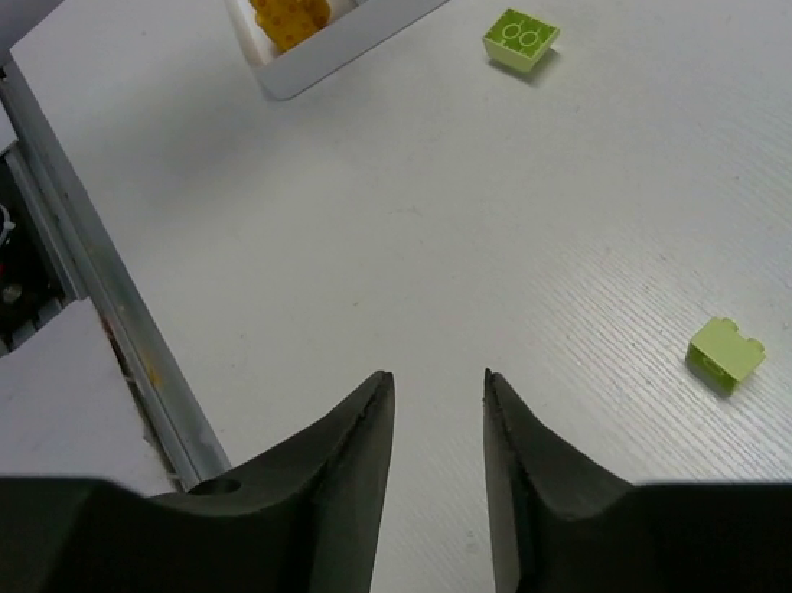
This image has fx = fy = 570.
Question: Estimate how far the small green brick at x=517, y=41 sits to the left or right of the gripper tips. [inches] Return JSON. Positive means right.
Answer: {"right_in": 1.7}

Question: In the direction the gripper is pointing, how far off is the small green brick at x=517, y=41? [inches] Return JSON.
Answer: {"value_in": 13.1}

